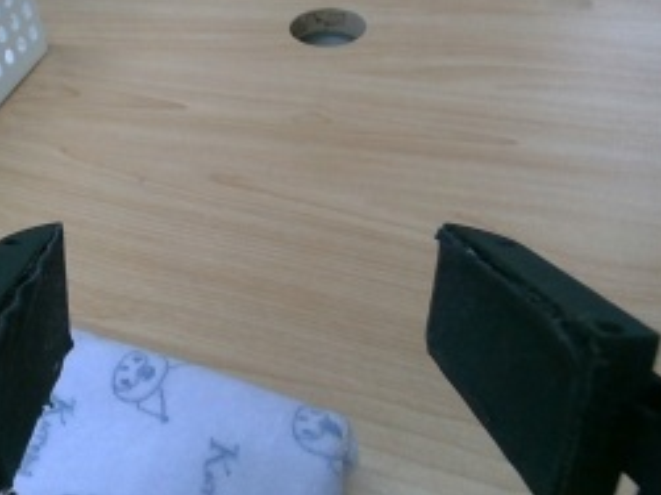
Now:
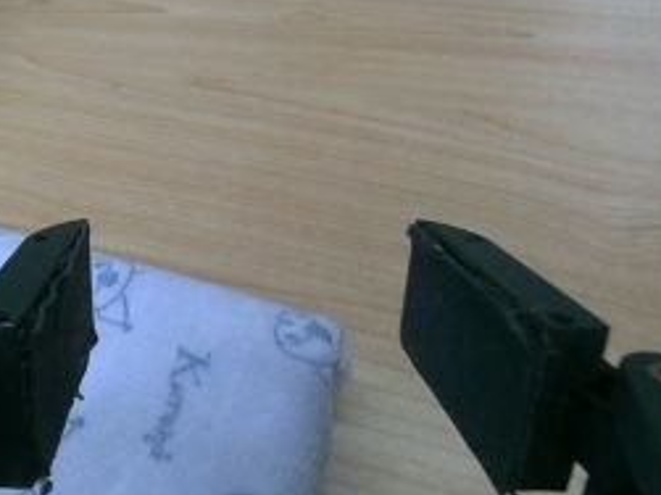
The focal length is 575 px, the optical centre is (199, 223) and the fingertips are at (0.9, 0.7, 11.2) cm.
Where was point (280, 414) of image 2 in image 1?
out of view
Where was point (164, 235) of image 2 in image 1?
[189, 325]
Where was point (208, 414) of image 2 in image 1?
out of view
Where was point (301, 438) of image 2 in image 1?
out of view
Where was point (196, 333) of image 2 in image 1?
[224, 426]
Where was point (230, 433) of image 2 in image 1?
out of view
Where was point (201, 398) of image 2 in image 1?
[231, 487]
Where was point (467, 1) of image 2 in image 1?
[457, 108]
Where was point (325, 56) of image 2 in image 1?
[330, 157]
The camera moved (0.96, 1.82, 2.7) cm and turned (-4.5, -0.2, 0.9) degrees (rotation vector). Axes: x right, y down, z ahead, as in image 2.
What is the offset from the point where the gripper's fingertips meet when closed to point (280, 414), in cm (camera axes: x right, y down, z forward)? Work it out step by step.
Match in image 1: out of view, so can't triangulate
Estimated depth ≈ 12.6 cm
Right of the camera = (x - centre x) · depth / focal length = (280 - 199) · 12.6 / 575 = 1.8 cm
Down from the camera = (y - centre y) · depth / focal length = (414 - 223) · 12.6 / 575 = 4.2 cm
From the fingertips = (right, down, depth) - fingertips = (1.8, 4.2, 12.6) - (0.9, 0.7, 11.2) = (0.9, 3.5, 1.4) cm
If I closed now, would that point be between the fingertips? no
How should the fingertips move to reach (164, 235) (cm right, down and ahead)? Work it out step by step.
Match in image 1: (189, 325)
Lens distortion: small
Without the rotation = (189, 325) rotated by (4.5, 0.2, -0.9) degrees = (192, 279)
Shift in y = 279 - 235 = 44 px
Pixels from centre = 279 - 223 = 56 px
Depth = (focal length · move down - pixels from centre · move ahead) / shift = (575 · 1.82 - 56 · 2.7) / 44 = (1046.5 - 151.2) / 44 = 895.3 / 44 = 20.3 cm
Right of the camera = (x - centre x) · depth / focal length = (164 - 199) · 20.3 / 575 = -1.2 cm
Down from the camera = (y - centre y) · depth / focal length = (235 - 223) · 20.3 / 575 = 0.4 cm
From the fingertips = (right, down, depth) - fingertips = (-1.2, 0.4, 20.3) - (0.9, 0.7, 11.2) = (-2.1, -0.3, 9.1) cm
If I closed now, would that point be between the fingertips? no
